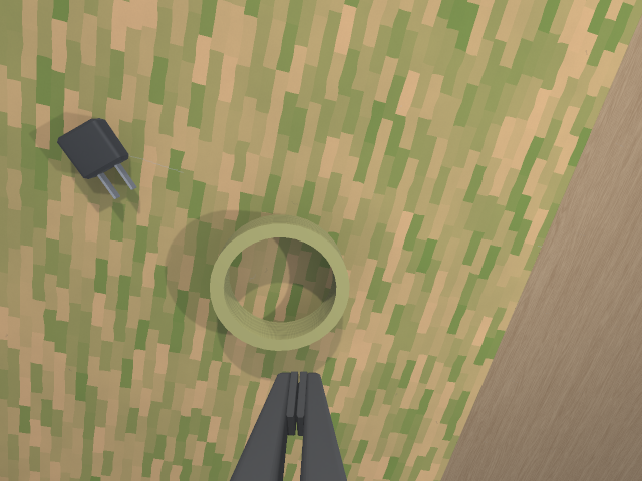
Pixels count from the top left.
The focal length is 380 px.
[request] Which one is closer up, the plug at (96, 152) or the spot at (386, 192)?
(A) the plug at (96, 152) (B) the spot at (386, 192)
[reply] A
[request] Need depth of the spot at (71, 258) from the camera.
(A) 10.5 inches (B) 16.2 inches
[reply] A
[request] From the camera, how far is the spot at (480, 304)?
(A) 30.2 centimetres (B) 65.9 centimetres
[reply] A
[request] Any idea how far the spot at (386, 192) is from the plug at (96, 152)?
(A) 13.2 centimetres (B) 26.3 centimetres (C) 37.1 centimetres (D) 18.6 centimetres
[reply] D
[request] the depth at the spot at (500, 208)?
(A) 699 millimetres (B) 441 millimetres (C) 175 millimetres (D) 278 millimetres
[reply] D
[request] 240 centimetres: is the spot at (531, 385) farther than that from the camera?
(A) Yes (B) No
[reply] B
